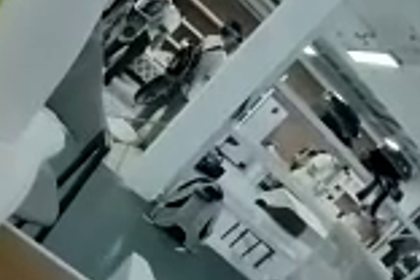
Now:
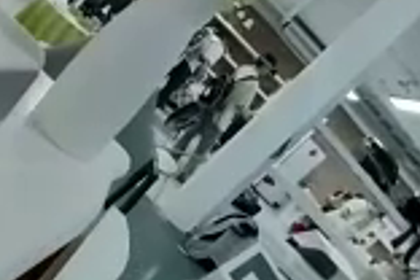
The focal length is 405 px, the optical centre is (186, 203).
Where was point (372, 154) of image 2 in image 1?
[333, 108]
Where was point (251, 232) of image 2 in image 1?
[217, 196]
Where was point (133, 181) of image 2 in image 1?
[85, 154]
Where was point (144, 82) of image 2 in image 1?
[67, 46]
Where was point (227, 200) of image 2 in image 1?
[190, 164]
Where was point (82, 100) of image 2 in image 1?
out of view
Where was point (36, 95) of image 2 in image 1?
out of view
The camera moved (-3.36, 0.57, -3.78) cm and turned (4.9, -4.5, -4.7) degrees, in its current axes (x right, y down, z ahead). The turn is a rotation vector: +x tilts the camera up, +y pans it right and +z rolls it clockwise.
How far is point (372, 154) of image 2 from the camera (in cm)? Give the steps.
Same point in image 1: (333, 108)
Lens distortion: too large to triangulate
Depth ≈ 282.9 cm
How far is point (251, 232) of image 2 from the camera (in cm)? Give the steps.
Same point in image 1: (217, 196)
Lens distortion: small
Corrected for the turn = (217, 196) rotated by (-4.9, 4.5, 4.7) degrees = (248, 235)
Shift in x = 248 - 251 = -3 px, too small to triangulate
Depth ≈ 246.8 cm
